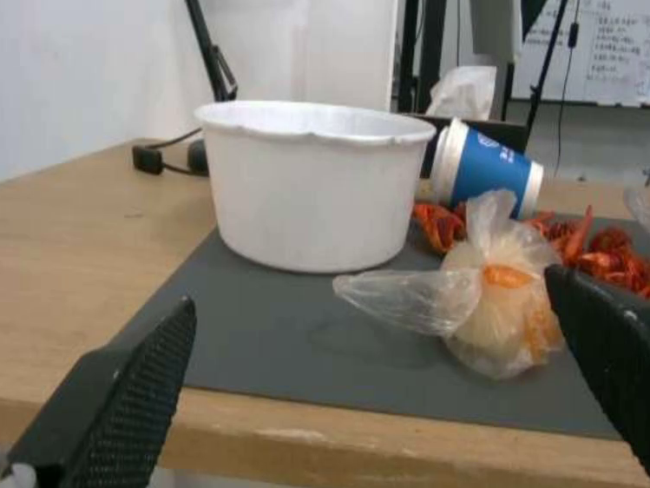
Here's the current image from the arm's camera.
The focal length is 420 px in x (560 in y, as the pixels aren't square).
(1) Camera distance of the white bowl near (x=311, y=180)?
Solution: about 33.0 cm
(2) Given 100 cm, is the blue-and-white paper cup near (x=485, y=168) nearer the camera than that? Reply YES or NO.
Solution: YES
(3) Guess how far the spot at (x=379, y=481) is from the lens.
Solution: about 21.2 cm
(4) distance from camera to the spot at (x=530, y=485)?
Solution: about 20.1 cm
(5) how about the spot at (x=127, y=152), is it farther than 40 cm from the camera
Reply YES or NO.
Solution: YES
